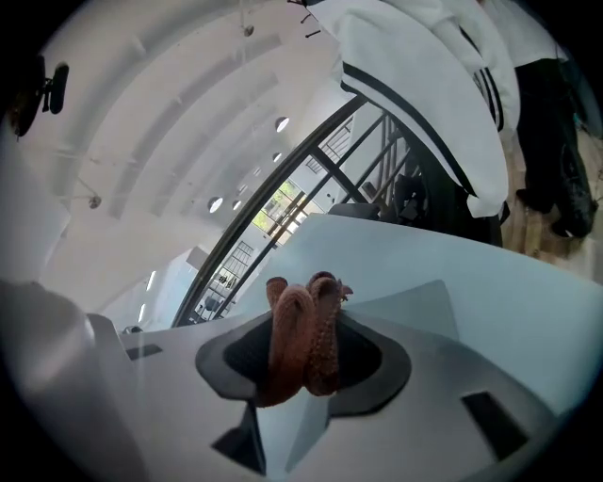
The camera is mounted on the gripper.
Out of the surface at x=381, y=266 and the surface at x=411, y=216, the one further from the camera is the surface at x=411, y=216.
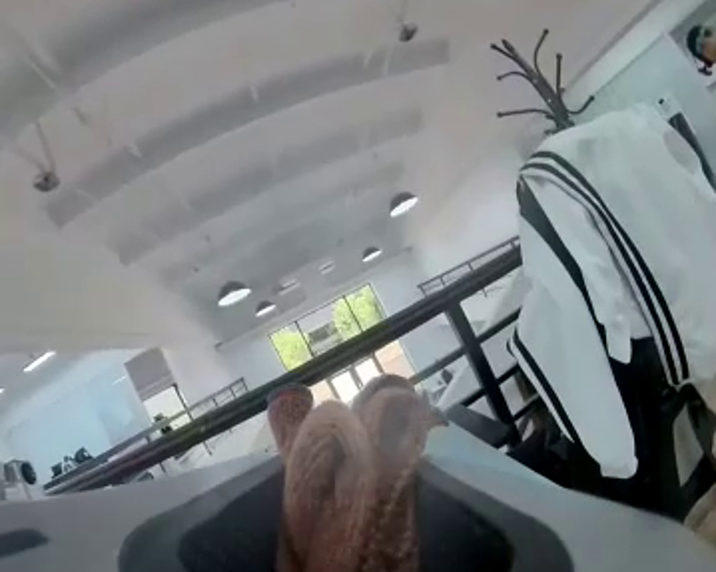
Out of the surface at x=346, y=154 and the surface at x=234, y=166, the one further from the camera is the surface at x=346, y=154.
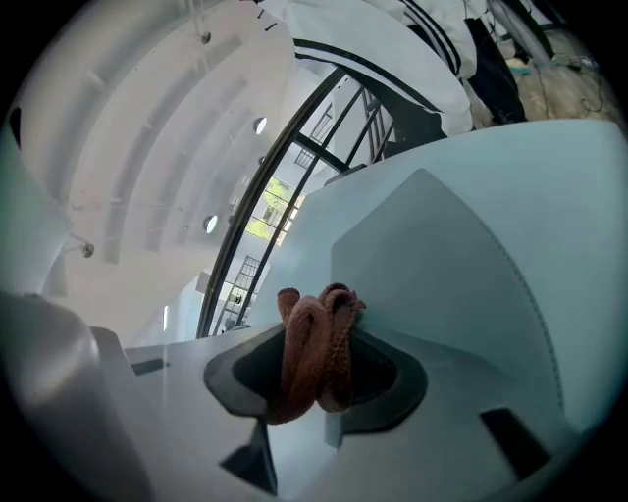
Out of the surface at x=345, y=284 and the surface at x=296, y=139, the one further from the camera is the surface at x=296, y=139.
